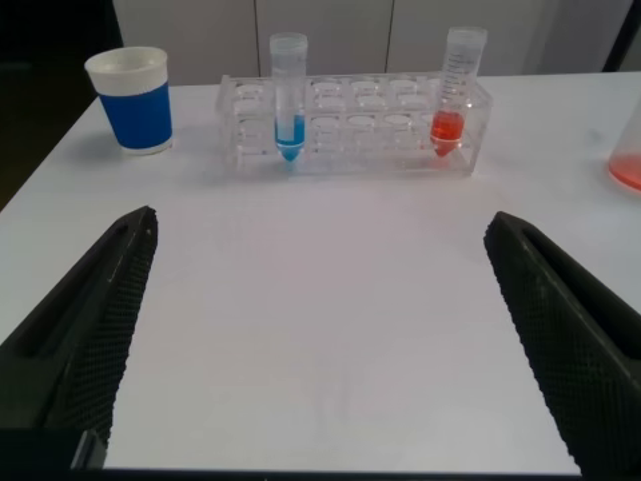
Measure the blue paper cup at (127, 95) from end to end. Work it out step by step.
True size ≈ 10.7 cm
Edge pixels: (124, 48), (132, 152)
Size in pixels = √((132 - 124)² + (152 - 48)²) = 104 px
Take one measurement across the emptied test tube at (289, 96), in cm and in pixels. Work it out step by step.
True size ≈ 10.8 cm
Edge pixels: (289, 34), (289, 161)
Size in pixels = 161 - 34 = 127 px
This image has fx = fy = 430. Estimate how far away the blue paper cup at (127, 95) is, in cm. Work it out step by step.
Depth = focal length × true size / size in pixels = 430 × 10.7 / 104 = 44.2 cm
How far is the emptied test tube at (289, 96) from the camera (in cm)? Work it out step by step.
Depth = focal length × true size / size in pixels = 430 × 10.8 / 127 = 36.6 cm
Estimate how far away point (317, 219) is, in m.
0.368
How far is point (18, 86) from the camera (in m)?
2.663
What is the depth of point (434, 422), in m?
0.231
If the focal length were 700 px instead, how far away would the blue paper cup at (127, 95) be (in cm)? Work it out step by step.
Depth = focal length × true size / size in pixels = 700 × 10.7 / 104 = 72.0 cm
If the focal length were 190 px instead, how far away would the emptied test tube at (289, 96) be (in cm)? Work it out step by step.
Depth = focal length × true size / size in pixels = 190 × 10.8 / 127 = 16.2 cm
